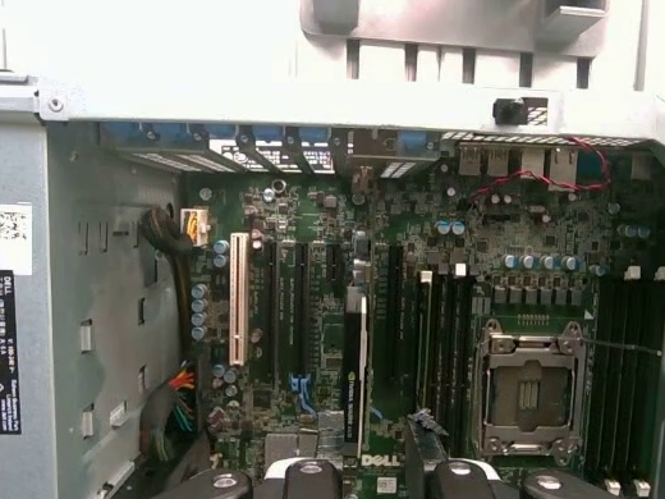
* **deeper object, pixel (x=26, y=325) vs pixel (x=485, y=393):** Pixel (x=485, y=393).
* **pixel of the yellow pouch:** Not in view.
